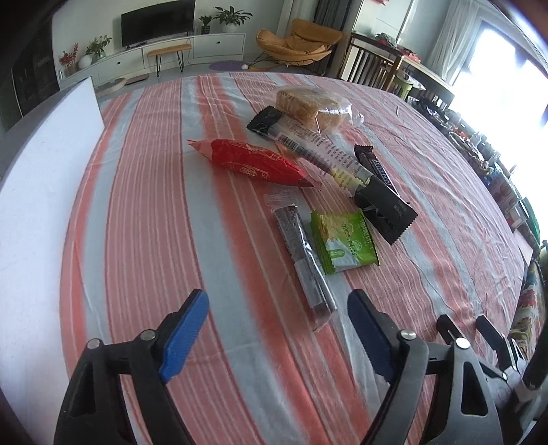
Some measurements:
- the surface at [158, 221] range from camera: 0.157 m
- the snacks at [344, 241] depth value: 0.166 m
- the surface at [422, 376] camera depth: 0.043 m
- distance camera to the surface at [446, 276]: 0.180 m
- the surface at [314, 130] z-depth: 0.209 m
